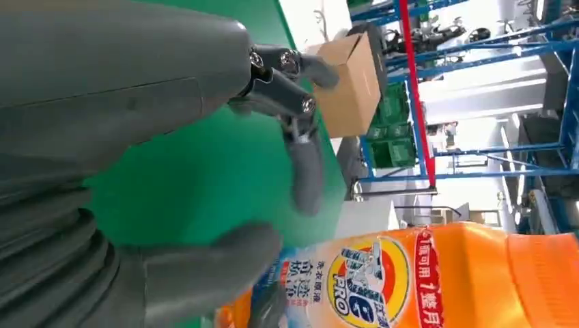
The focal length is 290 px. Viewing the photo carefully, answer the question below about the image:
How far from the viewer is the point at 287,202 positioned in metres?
0.671

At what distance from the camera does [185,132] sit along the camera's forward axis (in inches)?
16.69
